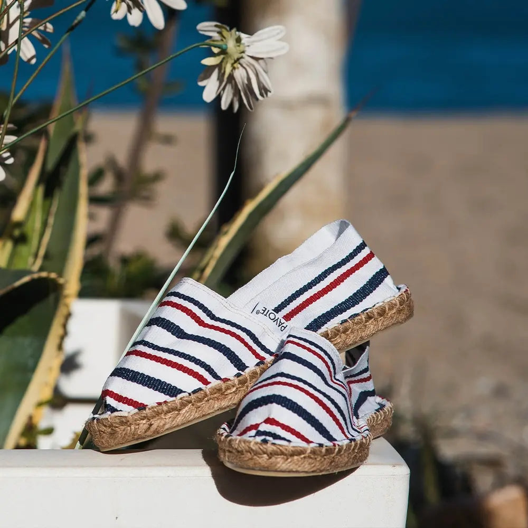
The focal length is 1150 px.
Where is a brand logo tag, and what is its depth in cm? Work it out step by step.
Location: (270, 317)
Endpoints: (254, 307), (287, 329)
Size in the image = sqrt((287 - 254)**2 + (329 - 307)**2) = 40 px
True size ~ 2.7 cm
Distance = focal length * true size / size in the image = 1150 * 2.7 / 40 = 77.6 cm
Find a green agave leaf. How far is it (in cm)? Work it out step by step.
Location: (257, 213)
Endpoints: (196, 279), (362, 102)
Size in the image = sqrt((362 - 196)**2 + (279 - 102)**2) = 243 px
True size ~ 21.6 cm
Distance = focal length * true size / size in the image = 1150 * 21.6 / 243 = 102.2 cm
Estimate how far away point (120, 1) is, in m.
0.795
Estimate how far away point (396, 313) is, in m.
0.791
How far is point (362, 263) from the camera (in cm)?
80.3
